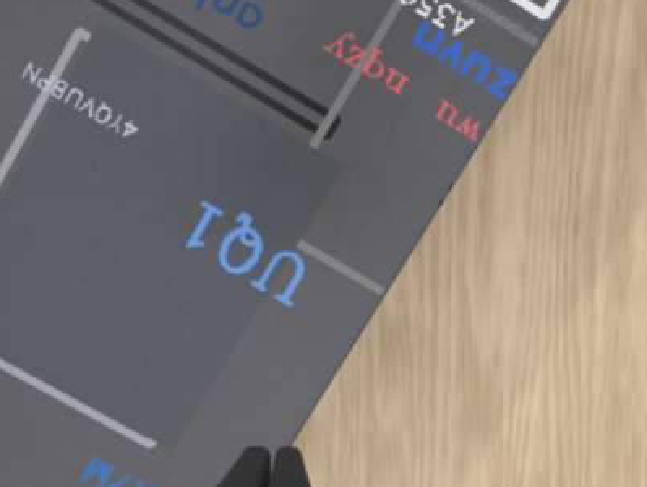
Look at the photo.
Q1. What's the range from the camera to the book at (145, 168)? Give it in millimeters. Leave out the unit.
A1. 207

Q2. How far does the point at (273, 401) lie from the point of view of this shot? Give it in millimeters. Leave out the unit.
A2. 218

Q3. How far away from the viewer does the point at (146, 200) sit? Give it in millimeters. Leave out the unit.
A3. 209

Q4. Which is farther away in this picture, the point at (229, 351) or the point at (359, 465)?
A4. point at (359, 465)

